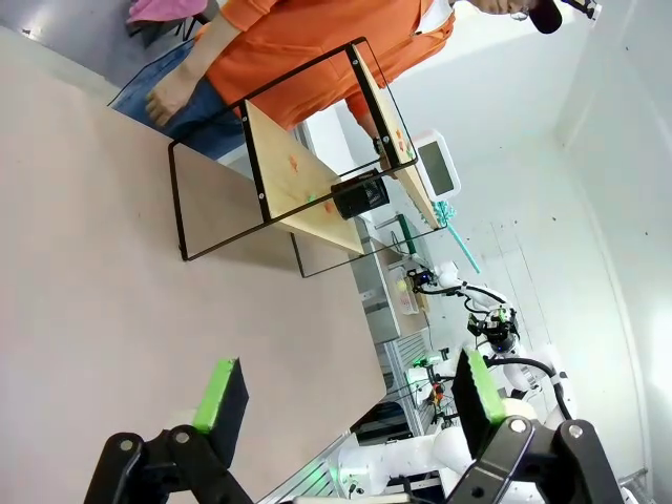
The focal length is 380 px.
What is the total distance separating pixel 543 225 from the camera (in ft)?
12.415

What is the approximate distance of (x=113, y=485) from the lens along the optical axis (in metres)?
0.072

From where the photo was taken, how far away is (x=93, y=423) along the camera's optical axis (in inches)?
11.83

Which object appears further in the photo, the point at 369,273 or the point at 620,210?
the point at 620,210

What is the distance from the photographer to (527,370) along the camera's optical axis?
1040 millimetres

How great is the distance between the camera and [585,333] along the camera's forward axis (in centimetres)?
351.6

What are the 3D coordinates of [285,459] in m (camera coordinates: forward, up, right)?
(0.573, -0.313, -0.097)

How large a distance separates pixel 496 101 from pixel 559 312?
2.306 meters

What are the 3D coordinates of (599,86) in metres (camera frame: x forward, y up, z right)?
(2.263, 1.457, 2.019)

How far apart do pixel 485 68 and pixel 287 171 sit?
2.644 m

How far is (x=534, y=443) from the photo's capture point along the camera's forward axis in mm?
91

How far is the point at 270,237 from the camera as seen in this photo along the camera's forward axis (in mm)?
814

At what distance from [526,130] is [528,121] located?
208 mm

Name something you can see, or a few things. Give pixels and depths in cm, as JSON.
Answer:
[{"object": "shelf", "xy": [306, 179], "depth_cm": 65.5}]

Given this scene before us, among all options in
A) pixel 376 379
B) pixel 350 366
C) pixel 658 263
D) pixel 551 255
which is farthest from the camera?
pixel 551 255

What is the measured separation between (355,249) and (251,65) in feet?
1.511

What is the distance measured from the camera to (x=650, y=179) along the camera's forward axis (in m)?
2.072

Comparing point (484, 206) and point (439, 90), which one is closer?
point (439, 90)
